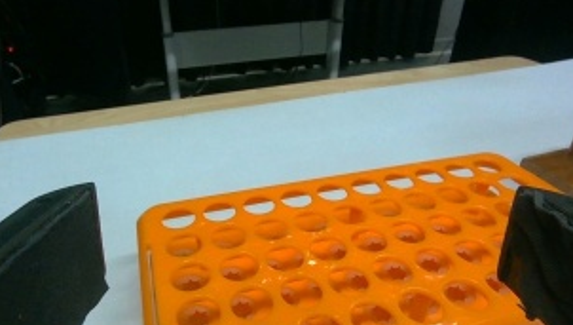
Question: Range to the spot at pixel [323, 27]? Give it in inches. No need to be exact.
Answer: 76

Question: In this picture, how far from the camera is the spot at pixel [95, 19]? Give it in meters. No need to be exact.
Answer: 1.56

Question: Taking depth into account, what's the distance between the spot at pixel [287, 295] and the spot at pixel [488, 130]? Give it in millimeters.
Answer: 345

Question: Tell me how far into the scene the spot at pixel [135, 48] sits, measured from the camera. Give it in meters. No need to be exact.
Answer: 2.10

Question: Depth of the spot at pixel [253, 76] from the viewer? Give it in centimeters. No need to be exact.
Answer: 233

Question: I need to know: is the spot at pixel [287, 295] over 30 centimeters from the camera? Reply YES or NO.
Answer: NO

